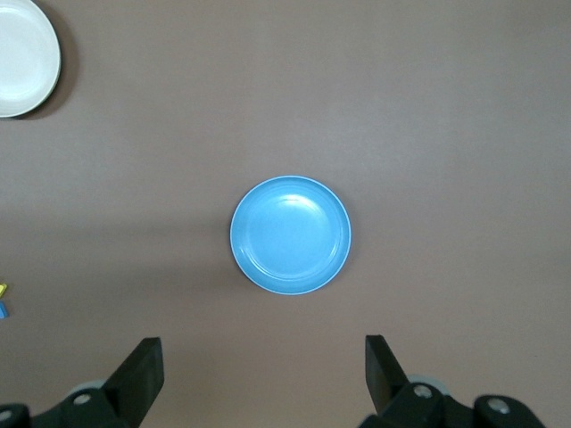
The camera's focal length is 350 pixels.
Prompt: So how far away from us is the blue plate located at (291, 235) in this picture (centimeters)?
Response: 58.2 cm from the camera.

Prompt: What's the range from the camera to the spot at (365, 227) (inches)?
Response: Roughly 23.0 in.

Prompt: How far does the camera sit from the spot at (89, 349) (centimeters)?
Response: Depth: 61.8 cm.

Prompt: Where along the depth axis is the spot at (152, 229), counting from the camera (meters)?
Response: It's about 0.591 m away.

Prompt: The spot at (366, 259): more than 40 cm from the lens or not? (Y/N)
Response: Y

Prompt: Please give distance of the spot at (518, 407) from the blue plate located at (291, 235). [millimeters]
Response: I'd say 492 mm.

